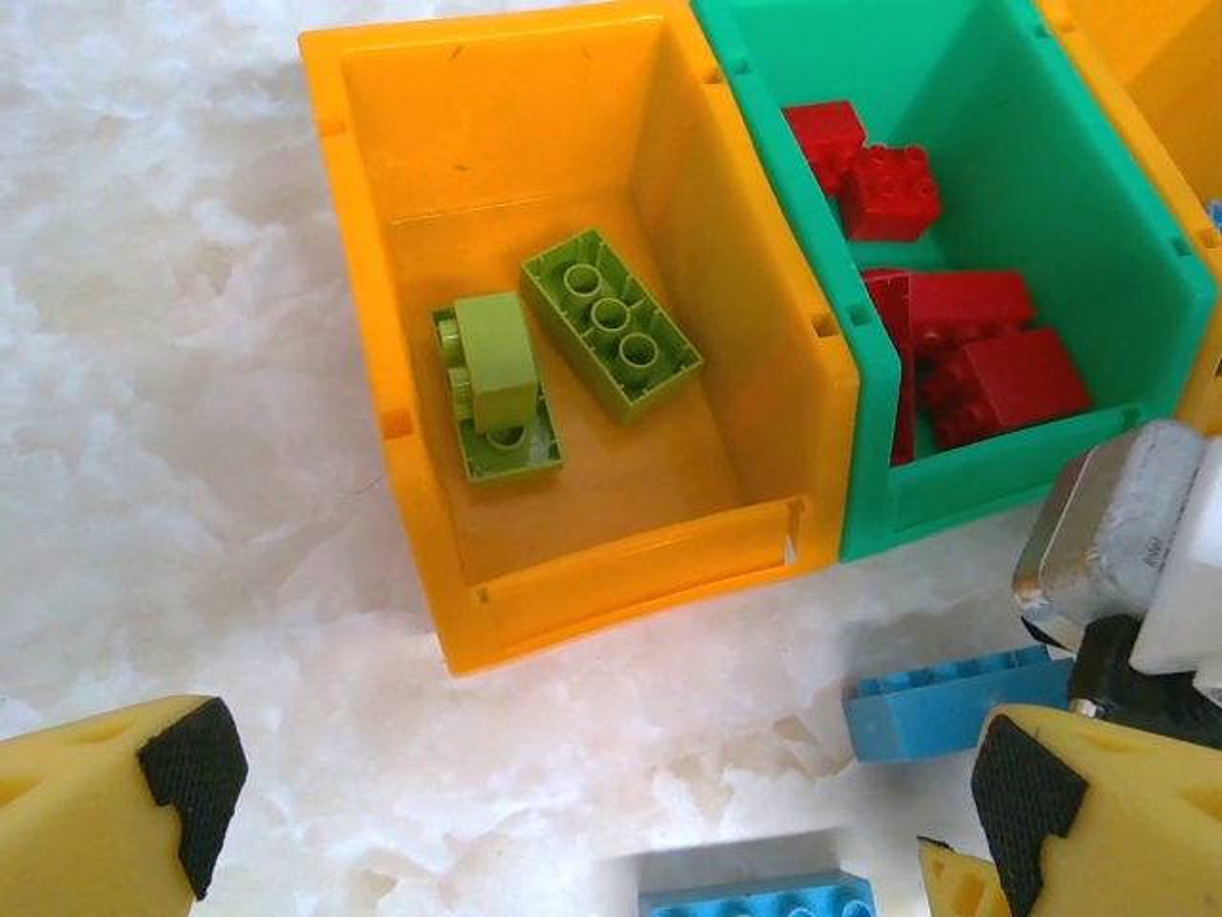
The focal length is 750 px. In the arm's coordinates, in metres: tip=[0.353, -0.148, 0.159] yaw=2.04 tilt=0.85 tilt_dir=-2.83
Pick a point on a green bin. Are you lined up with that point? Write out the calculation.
Green bin: pixel (1117, 191)
Spot straight below the gripper: (522, 755)
Gap right in the picture ≈ 0.173 m
Gap up in the picture ≈ 0.162 m
Picture right, in the arm's axes = (cos(yaw), sin(yaw)) = (cos(2.04), sin(2.04)) = (-0.452, 0.892)
Picture up, in the arm's axes = (-sin(yaw), cos(yaw)) = (-0.892, -0.452)
Move = gap right * picture right + gap up * picture up = 0.173 * (-0.452, 0.892) + 0.162 * (-0.892, -0.452) = (-0.223, 0.081) m
Goal = tip + move = (0.353, -0.148) + (-0.223, 0.081) = (0.130, -0.067) m
Distance to move = sqrt((-0.223)^2 + 0.081^2) = 0.237 m
Lined up (within 0.02 m)? 0.237 >= 0.02, so no
